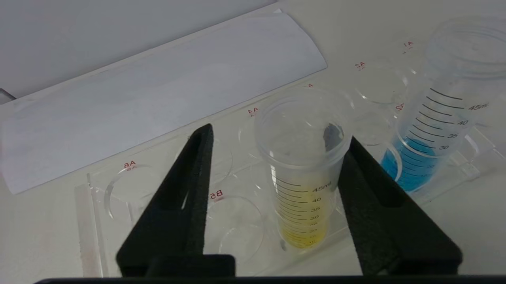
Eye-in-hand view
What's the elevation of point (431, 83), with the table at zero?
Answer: 10.8 cm
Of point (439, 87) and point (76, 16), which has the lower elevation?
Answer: point (76, 16)
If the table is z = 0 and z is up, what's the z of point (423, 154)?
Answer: 7.2 cm
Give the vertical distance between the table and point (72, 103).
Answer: 0.0 cm
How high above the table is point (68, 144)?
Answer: 0.0 cm
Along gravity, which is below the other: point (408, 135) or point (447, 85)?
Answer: point (408, 135)
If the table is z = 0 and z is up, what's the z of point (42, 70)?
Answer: 1.7 cm
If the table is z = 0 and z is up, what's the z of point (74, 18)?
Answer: 5.3 cm
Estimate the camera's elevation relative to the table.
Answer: 19.3 cm
